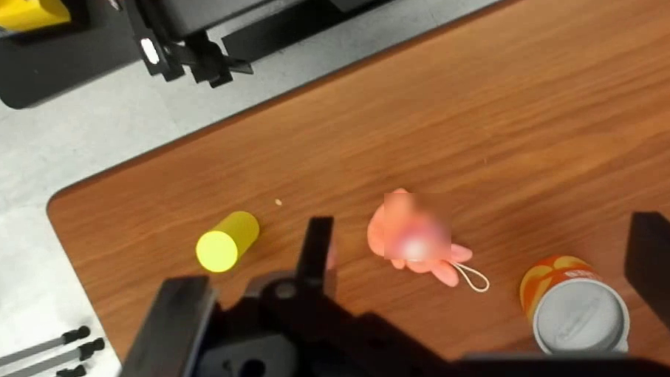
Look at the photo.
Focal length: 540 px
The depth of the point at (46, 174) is 1.3 m.
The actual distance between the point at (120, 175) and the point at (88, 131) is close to 0.9 m.
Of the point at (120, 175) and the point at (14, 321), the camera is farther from the point at (14, 321).
